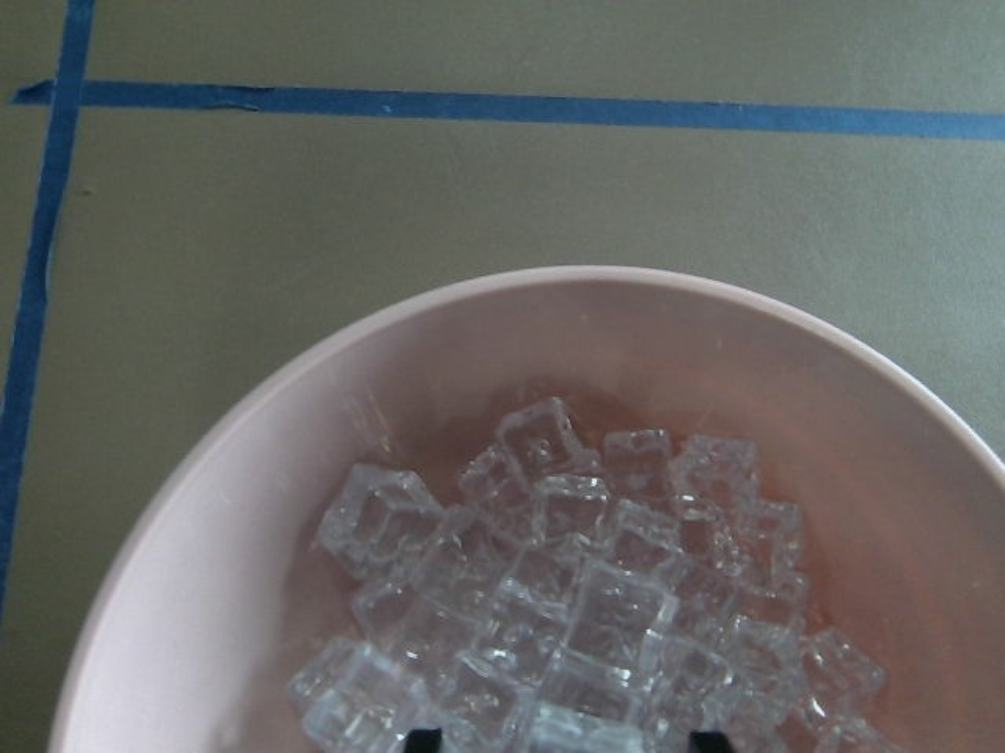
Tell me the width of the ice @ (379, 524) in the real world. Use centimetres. Close to 3 centimetres.
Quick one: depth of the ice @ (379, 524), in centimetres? 20 centimetres or so.
